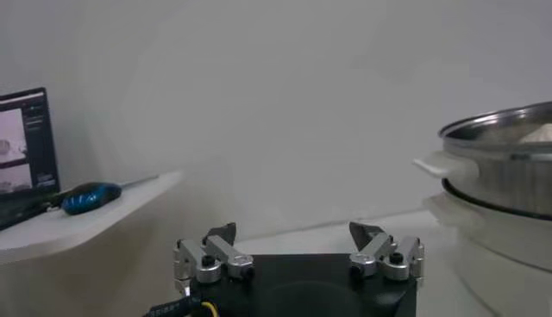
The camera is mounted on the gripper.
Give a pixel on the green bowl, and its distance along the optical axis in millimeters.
Not visible
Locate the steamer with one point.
(508, 154)
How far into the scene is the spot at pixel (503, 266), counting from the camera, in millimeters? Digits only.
302
